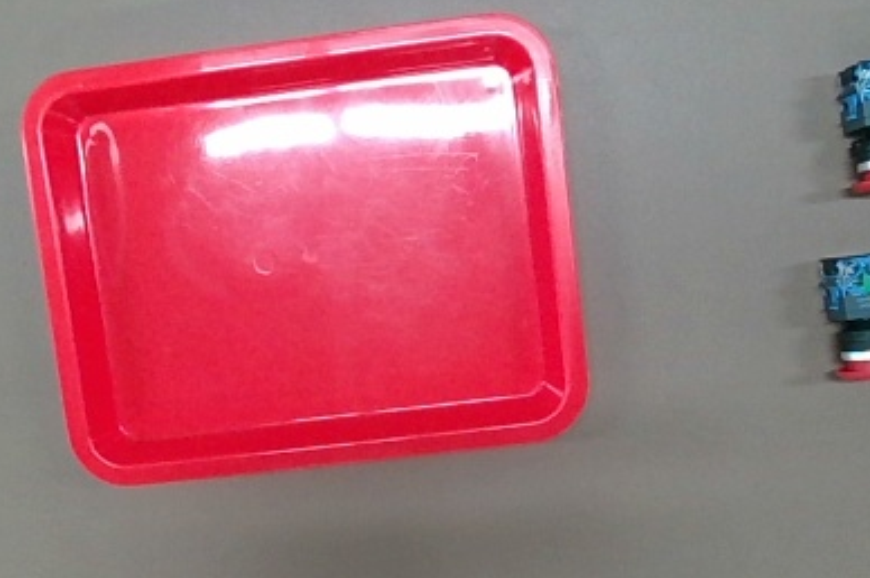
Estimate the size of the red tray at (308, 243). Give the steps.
True span ≈ 32.9 cm
Edges: (47, 281), (570, 221)
Span in the image = sqrt((570 - 47)^2 + (281 - 221)^2) = 526 px
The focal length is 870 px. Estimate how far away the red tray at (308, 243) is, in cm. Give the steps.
Depth = focal length * true span / span in the image = 870 * 32.9 / 526 = 54.4 cm
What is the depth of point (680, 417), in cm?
56.9
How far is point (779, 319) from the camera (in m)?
0.561
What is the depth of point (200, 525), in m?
0.588
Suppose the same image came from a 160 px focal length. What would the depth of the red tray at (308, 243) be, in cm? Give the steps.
Depth = focal length * true span / span in the image = 160 * 32.9 / 526 = 10.0 cm
